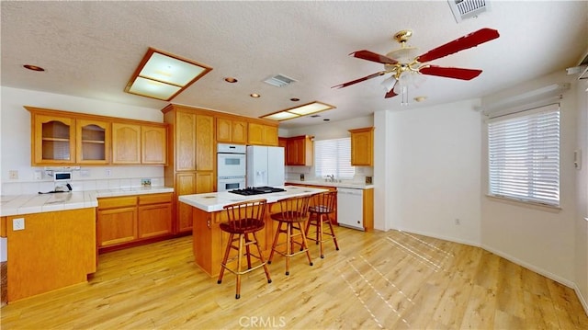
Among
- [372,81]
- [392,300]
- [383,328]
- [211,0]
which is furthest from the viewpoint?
[372,81]

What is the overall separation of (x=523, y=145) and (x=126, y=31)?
445cm

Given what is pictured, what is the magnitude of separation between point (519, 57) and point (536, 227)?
79.9 inches

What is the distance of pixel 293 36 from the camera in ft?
6.21

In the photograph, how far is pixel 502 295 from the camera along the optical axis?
2312 millimetres

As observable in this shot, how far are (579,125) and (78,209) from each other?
522 cm

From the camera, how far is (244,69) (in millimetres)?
2531

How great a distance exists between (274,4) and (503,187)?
3.75 meters

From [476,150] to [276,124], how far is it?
3752 mm

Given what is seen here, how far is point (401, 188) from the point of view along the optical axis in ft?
14.9

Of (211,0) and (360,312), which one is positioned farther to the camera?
(360,312)

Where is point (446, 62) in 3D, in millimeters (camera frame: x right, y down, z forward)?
(1529, -1029, 2336)

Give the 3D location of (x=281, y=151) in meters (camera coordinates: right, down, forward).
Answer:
(-0.27, -0.30, 5.11)

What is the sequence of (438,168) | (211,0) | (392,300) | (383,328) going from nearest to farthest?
(211,0) < (383,328) < (392,300) < (438,168)

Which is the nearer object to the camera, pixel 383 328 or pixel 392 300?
pixel 383 328

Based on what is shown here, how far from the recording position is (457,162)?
3811 mm

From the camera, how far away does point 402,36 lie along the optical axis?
73.1 inches

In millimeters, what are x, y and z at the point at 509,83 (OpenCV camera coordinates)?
(2718, -1031, 2947)

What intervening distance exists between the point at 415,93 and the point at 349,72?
1402mm

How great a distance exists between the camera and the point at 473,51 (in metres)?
2.12

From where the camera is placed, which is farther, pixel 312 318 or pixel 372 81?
pixel 372 81

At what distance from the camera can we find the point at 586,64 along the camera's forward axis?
2.21 meters

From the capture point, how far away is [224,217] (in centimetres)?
271
